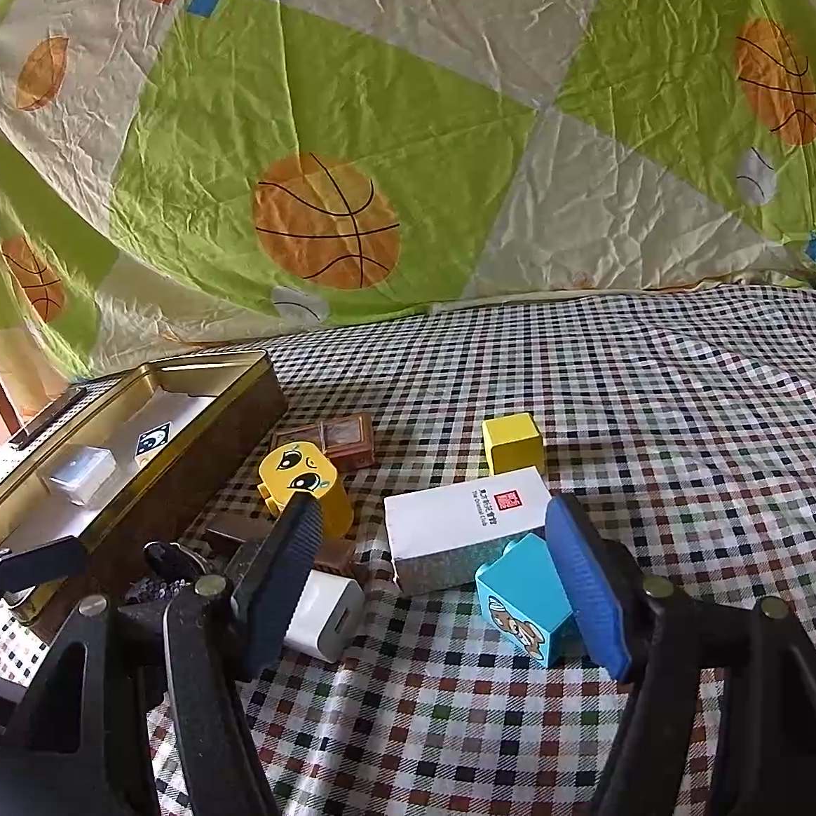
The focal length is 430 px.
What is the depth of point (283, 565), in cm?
8.7
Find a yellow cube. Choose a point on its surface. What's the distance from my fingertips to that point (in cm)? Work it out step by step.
Where the fingertips would meet: at (435, 505), depth: about 12.9 cm
Yellow cube: at (514, 444), depth: about 22.2 cm
Ahead = object depth - fingertip depth = 22.2 - 12.9 = 9.3 cm
Right of the fingertips: about 4.2 cm
Down from the fingertips: about -0.7 cm
Total distance = sqrt(ahead^2 + right^2 + down^2) = sqrt(9.3^2 + 4.2^2 + (-0.7)^2) = 10.2 cm
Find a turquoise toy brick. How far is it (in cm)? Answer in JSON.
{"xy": [522, 596], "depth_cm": 13.8}
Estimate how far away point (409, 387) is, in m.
0.35
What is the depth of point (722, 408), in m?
0.25
